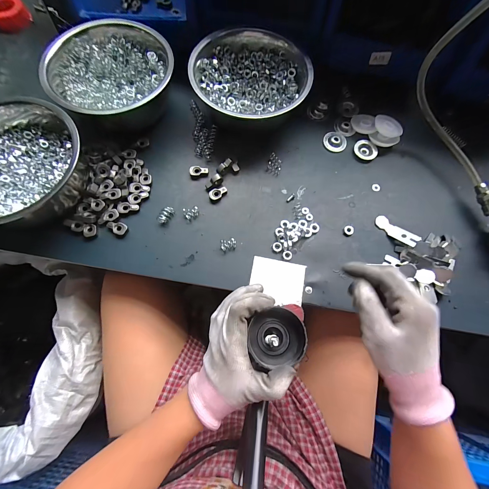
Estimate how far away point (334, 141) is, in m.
0.41
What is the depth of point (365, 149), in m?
0.41
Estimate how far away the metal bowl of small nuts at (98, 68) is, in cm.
37.9
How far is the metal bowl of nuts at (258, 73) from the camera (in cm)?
38.6
